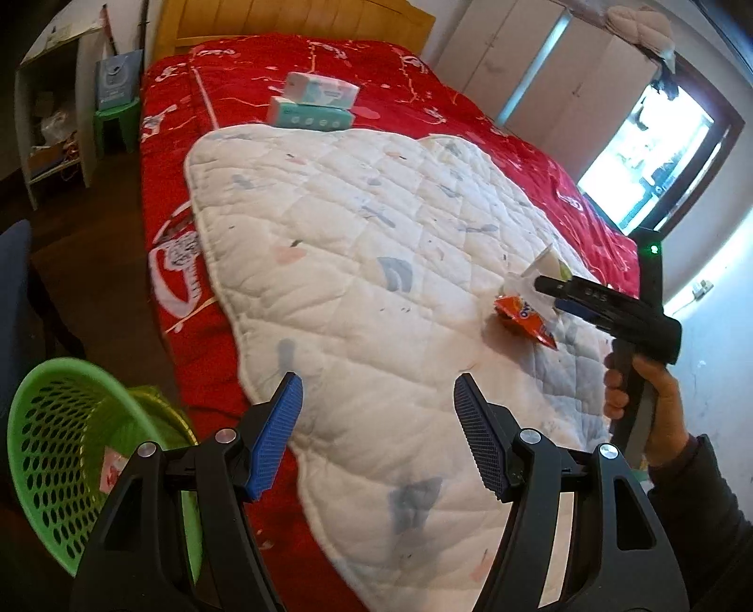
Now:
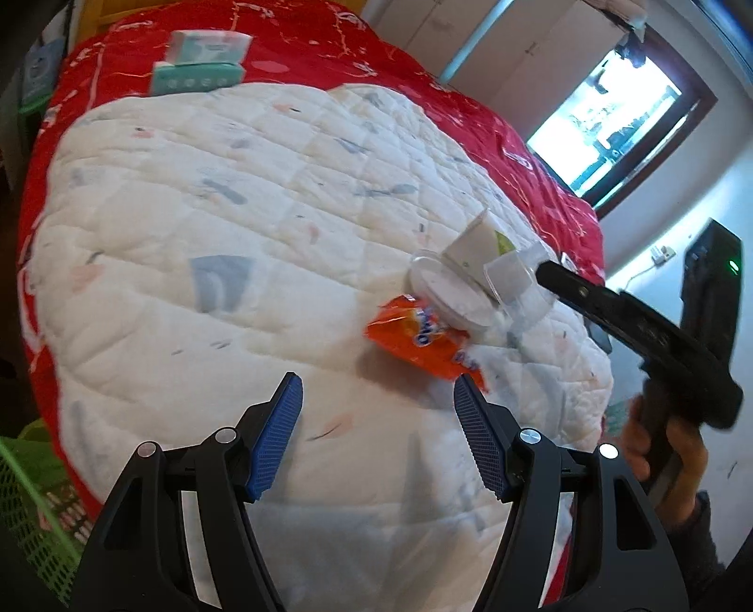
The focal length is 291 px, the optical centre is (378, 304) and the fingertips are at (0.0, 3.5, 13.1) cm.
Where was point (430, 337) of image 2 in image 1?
[528, 313]
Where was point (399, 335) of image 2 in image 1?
[512, 308]
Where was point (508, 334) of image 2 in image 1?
[565, 334]
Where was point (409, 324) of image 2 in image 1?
[516, 303]
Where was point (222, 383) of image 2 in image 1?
[409, 331]
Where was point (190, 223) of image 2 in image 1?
[367, 234]
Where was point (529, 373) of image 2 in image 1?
[581, 363]
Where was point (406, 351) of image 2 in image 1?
[517, 318]
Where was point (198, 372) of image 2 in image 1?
[395, 323]
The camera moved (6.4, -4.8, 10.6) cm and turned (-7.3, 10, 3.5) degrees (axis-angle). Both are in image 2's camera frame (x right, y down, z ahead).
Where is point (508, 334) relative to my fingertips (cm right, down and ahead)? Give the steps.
In image 1: (565, 334)
Lens distortion: large, but it has little effect on this depth
With the camera's turn undone = (565, 334) rotated by (7.3, -10, -3.5) degrees = (500, 287)
Parallax in y = 287 − 334 = -47 px
Pixels from centre = 287 − 304 = -17 px
Depth = (focal length × move down − pixels from centre × move ahead) ÷ parallax = (291 × (-4.8) − (-17) × 10.6) ÷ (-47) = (-1396.8 − (-180.2)) ÷ (-47) = -1216.6 ÷ (-47) = 25.9 cm
Right of the camera ≈ 12.5 cm
Down from the camera ≈ 2.9 cm
Offset = (right, down, depth) − fingertips = (12.5, 2.9, 25.9) − (0.0, 3.5, 13.1) = (12.5, -0.6, 12.8) cm
Between the fingers? no
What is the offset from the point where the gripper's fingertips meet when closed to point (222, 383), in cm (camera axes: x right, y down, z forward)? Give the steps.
In image 1: (409, 331)
Lens distortion: too large to triangulate
Estimated depth ≈ 12.8 cm
Right of the camera ≈ -7.9 cm
Down from the camera ≈ 4.0 cm
Offset = (right, down, depth) − fingertips = (-7.9, 4.0, 12.8) − (0.0, 3.5, 13.1) = (-7.9, 0.5, -0.3) cm
Between the fingers? no
